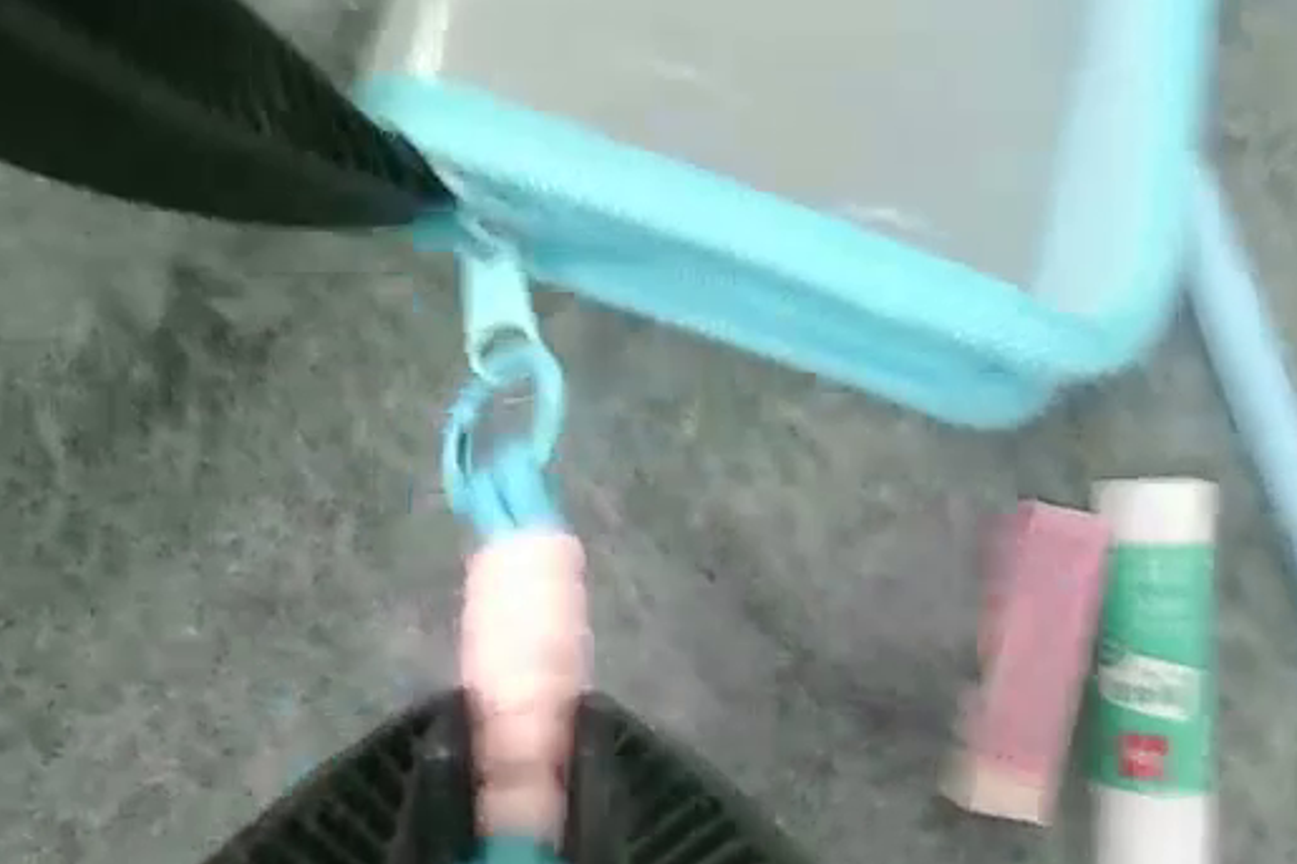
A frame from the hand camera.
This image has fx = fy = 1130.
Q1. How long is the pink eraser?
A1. 58 mm

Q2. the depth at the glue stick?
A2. 213 mm

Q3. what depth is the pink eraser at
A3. 210 mm

